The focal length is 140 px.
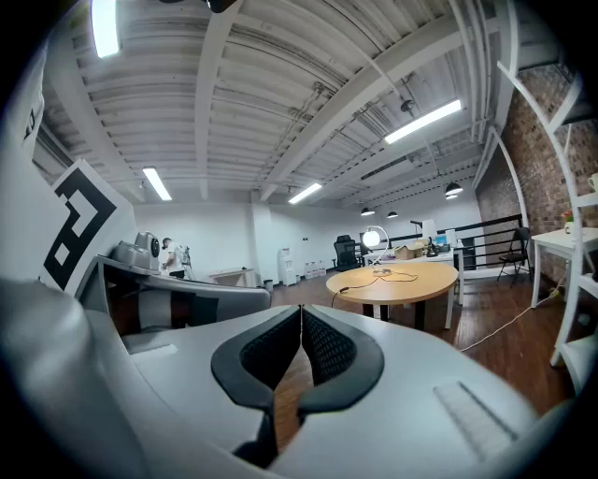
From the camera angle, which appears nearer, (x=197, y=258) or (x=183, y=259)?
(x=183, y=259)

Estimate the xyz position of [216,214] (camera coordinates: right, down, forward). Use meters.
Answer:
(-2.361, -0.621, 3.609)

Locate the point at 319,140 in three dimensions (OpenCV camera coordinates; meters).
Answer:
(0.294, -1.498, 1.948)

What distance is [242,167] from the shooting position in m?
2.930

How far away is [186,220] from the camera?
315.2 centimetres

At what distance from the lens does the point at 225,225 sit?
3.726 meters

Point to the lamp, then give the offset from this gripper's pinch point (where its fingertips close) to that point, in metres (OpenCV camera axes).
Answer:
(375, 237), offset (0.597, -0.050, 0.930)

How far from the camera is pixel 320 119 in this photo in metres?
1.692

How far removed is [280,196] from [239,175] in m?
1.768

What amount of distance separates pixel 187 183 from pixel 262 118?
2.702 meters

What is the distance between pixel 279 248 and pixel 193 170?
3202 millimetres

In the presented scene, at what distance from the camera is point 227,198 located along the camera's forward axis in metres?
3.820

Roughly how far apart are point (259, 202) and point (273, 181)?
119.4 centimetres

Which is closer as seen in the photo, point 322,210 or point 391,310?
point 391,310

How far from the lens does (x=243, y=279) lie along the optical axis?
3.835m

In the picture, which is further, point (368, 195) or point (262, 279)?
point (368, 195)

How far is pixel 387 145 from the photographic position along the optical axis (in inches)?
100.59

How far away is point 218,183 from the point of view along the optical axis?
3390 mm
